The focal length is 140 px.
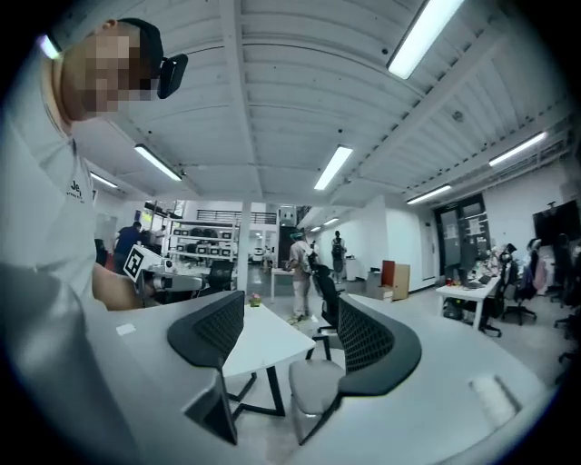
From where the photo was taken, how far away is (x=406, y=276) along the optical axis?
2736mm

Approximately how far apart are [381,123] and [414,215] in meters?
3.312

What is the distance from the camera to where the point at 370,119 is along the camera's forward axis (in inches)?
54.48

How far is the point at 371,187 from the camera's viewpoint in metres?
3.176

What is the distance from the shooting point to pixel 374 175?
2.699m

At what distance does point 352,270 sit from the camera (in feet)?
13.835

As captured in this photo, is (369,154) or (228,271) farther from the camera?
(228,271)

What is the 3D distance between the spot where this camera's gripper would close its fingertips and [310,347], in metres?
0.746

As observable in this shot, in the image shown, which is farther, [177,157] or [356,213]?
[356,213]

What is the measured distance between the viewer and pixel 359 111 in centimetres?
130.7

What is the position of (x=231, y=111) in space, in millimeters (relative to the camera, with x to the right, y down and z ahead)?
(-746, -1444, 1368)

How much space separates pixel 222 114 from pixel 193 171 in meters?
1.870

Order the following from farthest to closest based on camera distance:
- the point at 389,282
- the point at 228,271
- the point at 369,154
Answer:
1. the point at 389,282
2. the point at 228,271
3. the point at 369,154

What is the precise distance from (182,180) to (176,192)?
1.249m

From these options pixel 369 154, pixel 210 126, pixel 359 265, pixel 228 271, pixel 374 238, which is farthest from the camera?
pixel 359 265

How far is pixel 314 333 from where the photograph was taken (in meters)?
1.726

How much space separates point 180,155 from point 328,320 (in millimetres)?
3777

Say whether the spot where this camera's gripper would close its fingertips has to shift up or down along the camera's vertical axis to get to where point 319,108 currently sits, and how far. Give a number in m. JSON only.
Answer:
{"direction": "up", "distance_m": 1.469}

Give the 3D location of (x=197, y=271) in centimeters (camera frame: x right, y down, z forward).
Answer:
(-217.1, 107.3, 275.2)

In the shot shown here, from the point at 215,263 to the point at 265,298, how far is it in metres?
1.530

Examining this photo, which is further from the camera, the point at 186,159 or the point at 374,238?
the point at 374,238

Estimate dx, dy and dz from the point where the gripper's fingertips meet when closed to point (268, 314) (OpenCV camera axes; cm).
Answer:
(-16.3, 62.6, 81.8)

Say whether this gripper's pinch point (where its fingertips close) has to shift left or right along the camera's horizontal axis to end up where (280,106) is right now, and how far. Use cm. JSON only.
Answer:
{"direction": "left", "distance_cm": 11.2}

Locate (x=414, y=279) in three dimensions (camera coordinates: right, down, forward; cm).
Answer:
(345.7, 151.9, 292.5)

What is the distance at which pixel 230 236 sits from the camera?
10.795 feet

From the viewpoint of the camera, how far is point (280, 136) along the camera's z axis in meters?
1.865

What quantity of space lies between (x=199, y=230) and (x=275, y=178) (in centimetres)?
238.4
